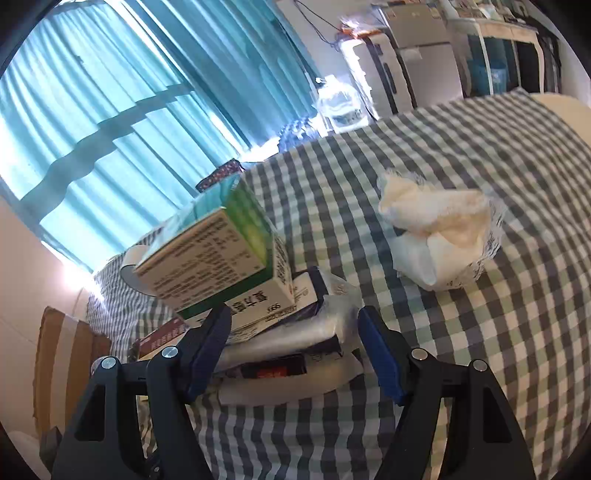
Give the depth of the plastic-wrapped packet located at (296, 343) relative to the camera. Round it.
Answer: 11 cm
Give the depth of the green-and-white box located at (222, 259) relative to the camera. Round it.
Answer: 10 cm
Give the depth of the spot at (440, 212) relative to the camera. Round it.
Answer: 10 cm
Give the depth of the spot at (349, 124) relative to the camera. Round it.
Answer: 127 cm
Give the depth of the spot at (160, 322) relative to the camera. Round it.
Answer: 25 cm
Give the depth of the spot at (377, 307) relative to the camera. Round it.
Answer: 13 cm
